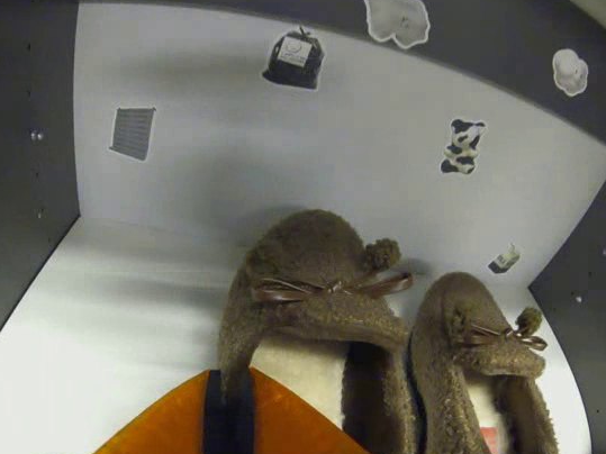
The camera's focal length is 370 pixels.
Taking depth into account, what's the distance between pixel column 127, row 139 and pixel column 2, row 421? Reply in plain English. Measured in 3D, the distance from pixel column 127, row 139 to pixel column 2, row 421 is 23.1 centimeters.
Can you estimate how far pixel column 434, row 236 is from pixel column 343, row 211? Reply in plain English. Taking depth into account, pixel column 343, row 211 and pixel column 434, row 236 are 9.7 centimeters apart.
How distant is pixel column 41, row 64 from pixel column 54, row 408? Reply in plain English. Going straight from pixel column 54, row 408 to pixel column 41, row 64 covers 22.9 centimeters.
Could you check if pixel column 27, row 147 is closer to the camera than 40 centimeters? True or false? True.
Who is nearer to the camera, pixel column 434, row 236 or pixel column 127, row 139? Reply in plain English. Between pixel column 434, row 236 and pixel column 127, row 139, the lens is nearest to pixel column 127, row 139.
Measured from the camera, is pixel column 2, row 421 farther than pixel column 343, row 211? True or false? False.
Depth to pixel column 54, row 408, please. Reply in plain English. Pixel column 54, row 408 has a depth from the camera of 14.7 centimeters.
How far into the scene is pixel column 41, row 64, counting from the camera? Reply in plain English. The distance between the lens and pixel column 41, row 64 is 13.9 centimeters.
